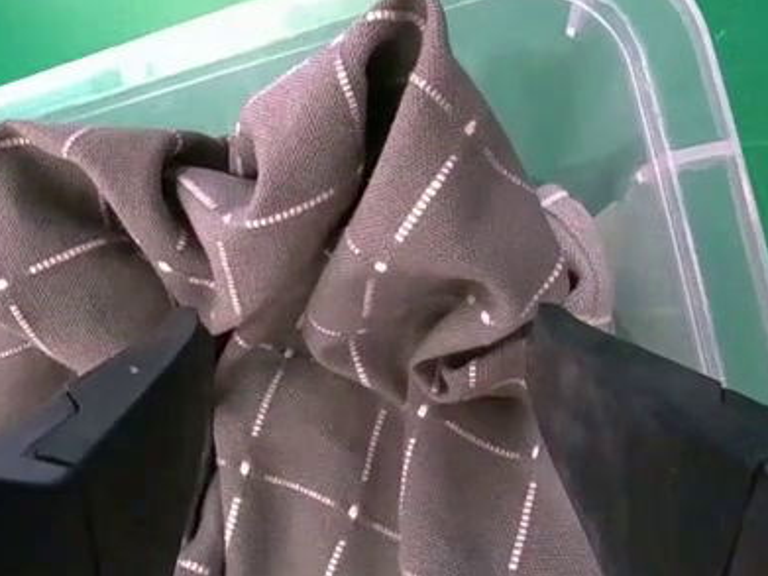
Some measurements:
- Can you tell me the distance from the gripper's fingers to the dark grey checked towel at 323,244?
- Roughly 0.034 metres.
